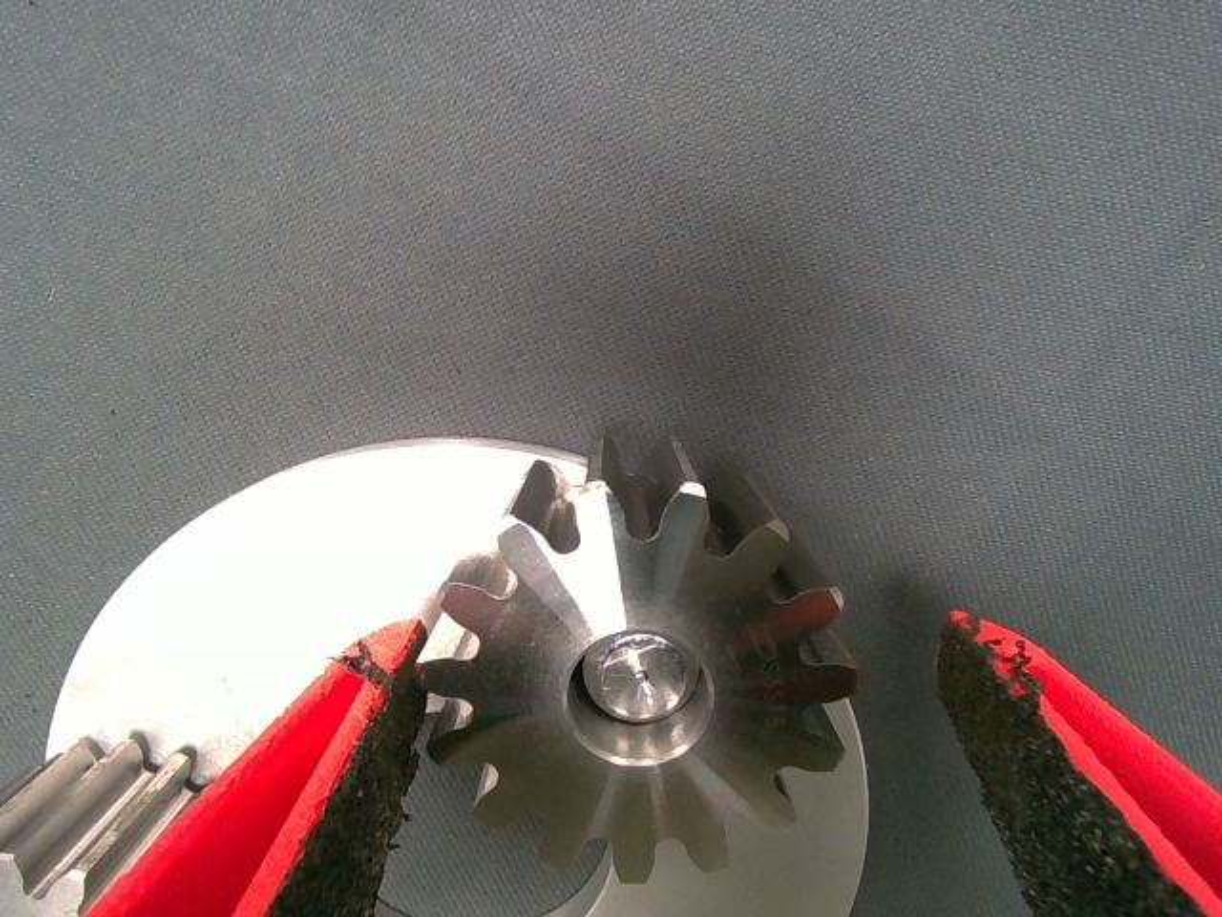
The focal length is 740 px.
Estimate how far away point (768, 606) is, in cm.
7.8
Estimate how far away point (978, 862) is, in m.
0.136
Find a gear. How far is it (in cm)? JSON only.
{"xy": [659, 663], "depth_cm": 8.2}
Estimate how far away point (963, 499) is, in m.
0.118
